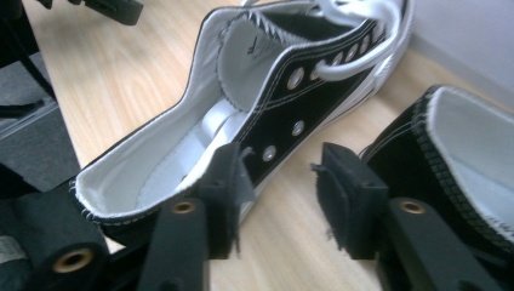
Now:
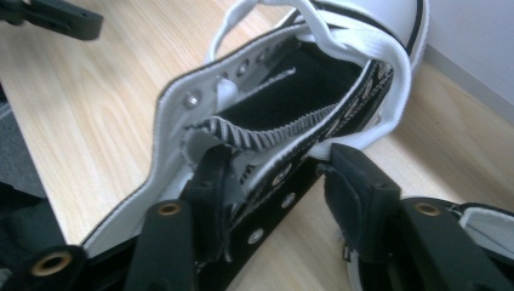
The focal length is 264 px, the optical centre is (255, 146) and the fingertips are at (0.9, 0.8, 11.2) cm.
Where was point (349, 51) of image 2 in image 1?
[350, 17]
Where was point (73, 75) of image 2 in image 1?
[108, 57]
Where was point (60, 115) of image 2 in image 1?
[93, 87]
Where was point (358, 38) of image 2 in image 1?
[359, 5]
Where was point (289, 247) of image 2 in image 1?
[295, 191]
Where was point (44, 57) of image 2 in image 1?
[84, 43]
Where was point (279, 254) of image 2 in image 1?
[286, 197]
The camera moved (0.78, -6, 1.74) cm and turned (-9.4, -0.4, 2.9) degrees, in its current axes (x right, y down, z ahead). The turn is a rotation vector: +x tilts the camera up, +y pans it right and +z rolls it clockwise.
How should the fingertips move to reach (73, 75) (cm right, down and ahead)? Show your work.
In image 1: (108, 57)
Lens distortion: small
Without the rotation = (108, 57) rotated by (9.4, 0.4, -2.9) degrees = (94, 14)
Disparity in y = 14 - 75 = -61 px
Pixels from centre = 14 - 146 = -132 px
Depth = (focal length * move down - pixels from centre * move ahead) / disparity = (264 * (-6) - (-132) * 1.74) / (-61) = (-1584 - (-229.68)) / (-61) = -1354.32 / (-61) = 22.2 cm
Right of the camera: about -15.5 cm
Down from the camera: about -6.0 cm
Offset = (right, down, depth) - fingertips = (-15.5, -6.0, 22.2) - (0.9, 0.8, 11.2) = (-16.4, -6.8, 11.0) cm
Is that point where the fingertips would close? no
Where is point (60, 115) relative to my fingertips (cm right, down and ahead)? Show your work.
In image 1: (93, 87)
Lens distortion: small
Without the rotation = (93, 87) rotated by (9.4, 0.4, -2.9) degrees = (84, 49)
Disparity in y = 49 - 115 = -66 px
Pixels from centre = 49 - 146 = -97 px
Depth = (focal length * move down - pixels from centre * move ahead) / disparity = (264 * (-6) - (-97) * 1.74) / (-66) = (-1584 - (-168.78)) / (-66) = -1415.22 / (-66) = 21.4 cm
Right of the camera: about -16.1 cm
Down from the camera: about -2.5 cm
Offset = (right, down, depth) - fingertips = (-16.1, -2.5, 21.4) - (0.9, 0.8, 11.2) = (-17.0, -3.3, 10.2) cm
Is that point where the fingertips would close? no
